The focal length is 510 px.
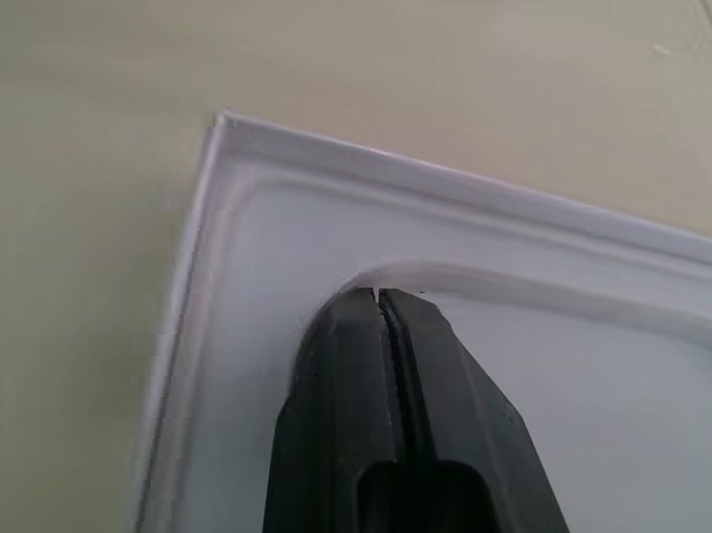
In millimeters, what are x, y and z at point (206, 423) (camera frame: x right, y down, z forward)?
(-24, 26, 82)

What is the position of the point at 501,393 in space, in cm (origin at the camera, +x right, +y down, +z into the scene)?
(1.9, 1.7, 6.7)

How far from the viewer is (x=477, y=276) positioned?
0.113 meters

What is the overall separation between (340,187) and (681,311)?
8.7 cm

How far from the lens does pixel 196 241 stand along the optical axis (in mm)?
95

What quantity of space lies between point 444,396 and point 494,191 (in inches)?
2.69

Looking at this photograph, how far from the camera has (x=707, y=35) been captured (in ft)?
0.742

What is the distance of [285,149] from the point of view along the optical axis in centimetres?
10.8

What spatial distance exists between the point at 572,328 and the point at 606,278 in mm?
15

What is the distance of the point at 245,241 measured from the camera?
0.099m

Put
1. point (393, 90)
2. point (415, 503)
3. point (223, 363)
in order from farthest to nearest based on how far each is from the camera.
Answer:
point (393, 90)
point (223, 363)
point (415, 503)

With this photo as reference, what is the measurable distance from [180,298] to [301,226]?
30mm

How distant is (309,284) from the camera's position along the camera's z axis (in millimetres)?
101

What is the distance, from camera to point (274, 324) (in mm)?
94

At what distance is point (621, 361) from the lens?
120 mm

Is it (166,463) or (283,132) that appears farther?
(283,132)

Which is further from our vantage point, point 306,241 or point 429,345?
point 306,241

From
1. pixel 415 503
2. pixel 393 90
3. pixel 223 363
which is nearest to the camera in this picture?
pixel 415 503

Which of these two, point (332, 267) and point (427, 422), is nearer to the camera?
point (427, 422)

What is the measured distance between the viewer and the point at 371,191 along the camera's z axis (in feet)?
0.379

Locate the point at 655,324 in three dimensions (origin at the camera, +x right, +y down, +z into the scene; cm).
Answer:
(7.2, 1.4, 12.5)

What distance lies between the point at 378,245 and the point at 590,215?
0.053 meters
